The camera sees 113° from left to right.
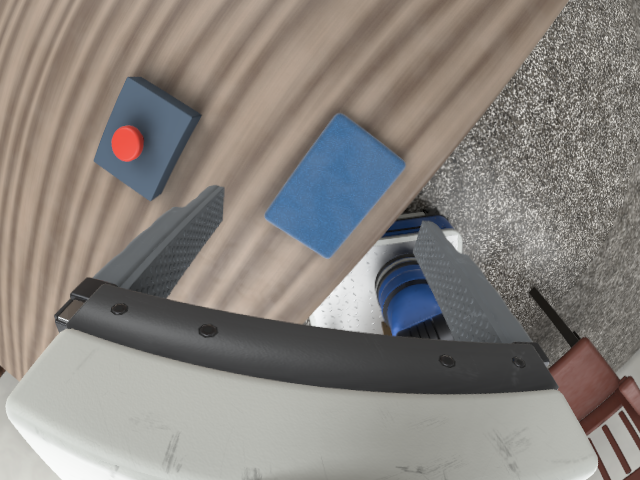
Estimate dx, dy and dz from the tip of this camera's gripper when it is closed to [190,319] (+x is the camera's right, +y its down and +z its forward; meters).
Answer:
(-0.032, 0.032, -0.136)

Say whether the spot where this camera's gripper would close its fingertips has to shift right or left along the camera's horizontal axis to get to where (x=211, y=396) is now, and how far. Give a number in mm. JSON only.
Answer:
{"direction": "left", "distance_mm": 21}

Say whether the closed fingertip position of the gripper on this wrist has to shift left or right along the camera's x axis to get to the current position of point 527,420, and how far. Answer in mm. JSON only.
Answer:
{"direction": "right", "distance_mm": 46}

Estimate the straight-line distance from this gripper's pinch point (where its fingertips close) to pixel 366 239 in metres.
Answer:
0.25

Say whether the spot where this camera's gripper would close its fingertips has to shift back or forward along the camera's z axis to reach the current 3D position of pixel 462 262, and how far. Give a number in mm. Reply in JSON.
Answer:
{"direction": "back", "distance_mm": 54}

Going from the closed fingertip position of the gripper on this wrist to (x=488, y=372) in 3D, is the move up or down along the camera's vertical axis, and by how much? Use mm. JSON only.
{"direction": "down", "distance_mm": 47}

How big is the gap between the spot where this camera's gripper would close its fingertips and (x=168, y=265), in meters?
0.11

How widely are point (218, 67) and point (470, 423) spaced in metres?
0.42

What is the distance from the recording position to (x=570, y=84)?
0.95 meters

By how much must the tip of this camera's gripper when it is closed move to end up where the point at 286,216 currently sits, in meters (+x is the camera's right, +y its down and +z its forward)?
(-0.045, -0.017, 0.211)

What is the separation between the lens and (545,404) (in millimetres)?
60

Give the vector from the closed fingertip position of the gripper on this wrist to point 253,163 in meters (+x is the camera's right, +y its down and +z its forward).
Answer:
(-0.087, -0.085, 0.198)

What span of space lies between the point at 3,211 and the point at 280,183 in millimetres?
594

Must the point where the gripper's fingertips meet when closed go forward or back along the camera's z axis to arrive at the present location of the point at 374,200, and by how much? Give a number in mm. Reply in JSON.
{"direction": "forward", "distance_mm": 199}

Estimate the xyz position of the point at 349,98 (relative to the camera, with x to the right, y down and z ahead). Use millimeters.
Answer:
(36, -171, 368)

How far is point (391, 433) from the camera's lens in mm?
52

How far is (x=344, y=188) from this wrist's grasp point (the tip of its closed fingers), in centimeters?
20.2

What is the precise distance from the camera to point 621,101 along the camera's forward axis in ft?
3.09

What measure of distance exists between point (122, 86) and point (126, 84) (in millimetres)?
47

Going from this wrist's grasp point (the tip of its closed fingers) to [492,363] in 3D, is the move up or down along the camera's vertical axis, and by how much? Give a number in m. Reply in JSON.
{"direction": "down", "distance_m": 0.046}
